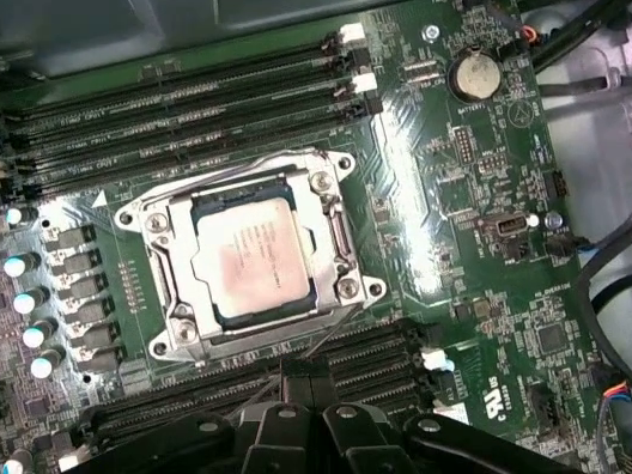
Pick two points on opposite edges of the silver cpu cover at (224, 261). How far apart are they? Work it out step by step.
True size ~ 8.2 cm
Edges: (155, 279), (349, 229)
Size in the image = sqrt((349 - 155)**2 + (279 - 229)**2) = 200 px
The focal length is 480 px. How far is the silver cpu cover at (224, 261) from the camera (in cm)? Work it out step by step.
Distance = focal length * true size / size in the image = 480 * 8.2 / 200 = 19.7 cm
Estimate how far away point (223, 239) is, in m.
0.192
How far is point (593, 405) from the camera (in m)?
0.216
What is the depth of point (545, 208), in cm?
21.4
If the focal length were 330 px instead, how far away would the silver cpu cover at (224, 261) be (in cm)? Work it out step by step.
Distance = focal length * true size / size in the image = 330 * 8.2 / 200 = 13.5 cm
